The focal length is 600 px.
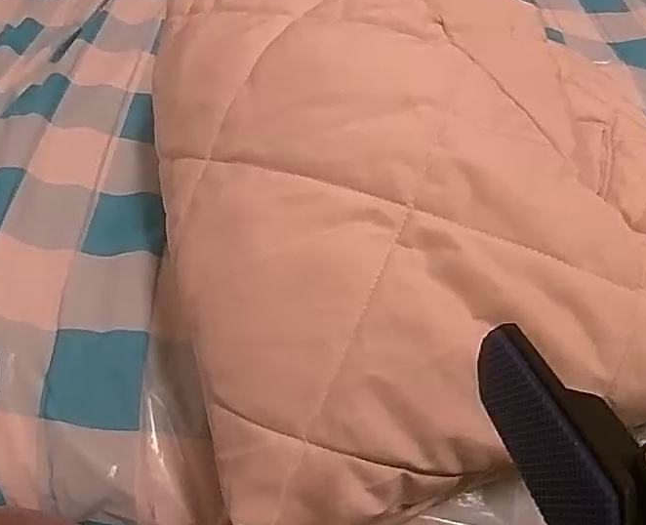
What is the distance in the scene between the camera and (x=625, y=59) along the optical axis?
504 mm

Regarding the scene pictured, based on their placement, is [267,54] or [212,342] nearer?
[212,342]

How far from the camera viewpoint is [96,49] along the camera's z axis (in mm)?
476

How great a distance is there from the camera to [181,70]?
30.3 centimetres

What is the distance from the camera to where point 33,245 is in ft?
1.11

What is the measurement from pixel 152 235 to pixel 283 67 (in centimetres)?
15.2

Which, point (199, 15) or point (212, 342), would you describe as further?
point (199, 15)

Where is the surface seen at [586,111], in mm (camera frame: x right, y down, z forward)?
(154, -79, 314)

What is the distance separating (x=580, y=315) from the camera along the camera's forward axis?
19.8 cm

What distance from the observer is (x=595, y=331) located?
196mm

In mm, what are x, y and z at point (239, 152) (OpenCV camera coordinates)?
(-35, -47, 252)

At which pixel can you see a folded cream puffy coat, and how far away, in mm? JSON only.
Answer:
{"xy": [414, 198], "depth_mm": 220}

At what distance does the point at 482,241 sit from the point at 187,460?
0.17m

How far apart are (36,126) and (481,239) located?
0.34m

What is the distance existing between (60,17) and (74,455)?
0.44m

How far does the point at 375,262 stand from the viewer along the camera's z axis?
211 mm

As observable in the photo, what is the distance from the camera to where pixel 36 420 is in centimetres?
27.9
